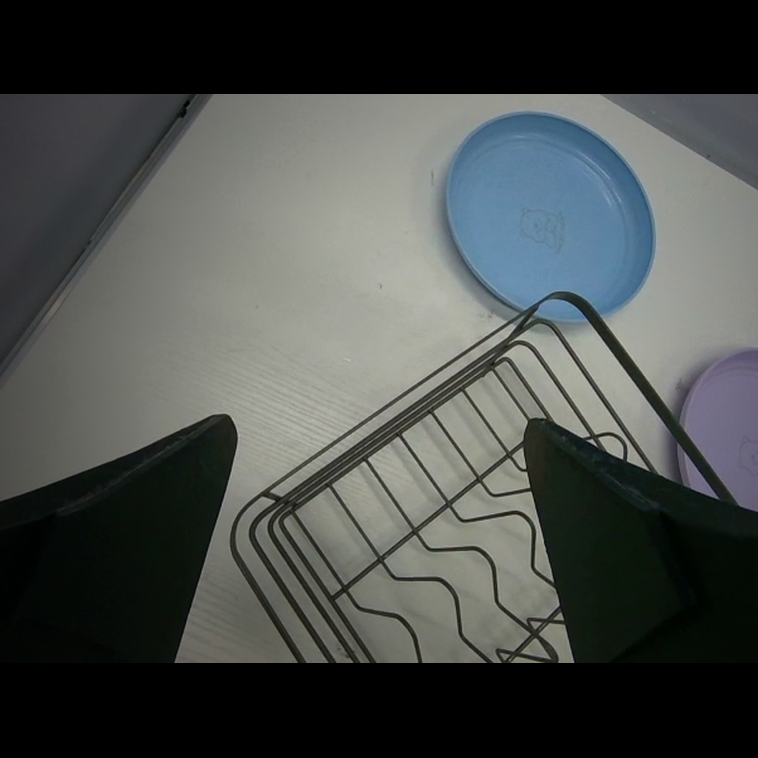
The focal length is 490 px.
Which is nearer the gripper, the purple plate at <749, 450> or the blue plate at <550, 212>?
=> The blue plate.
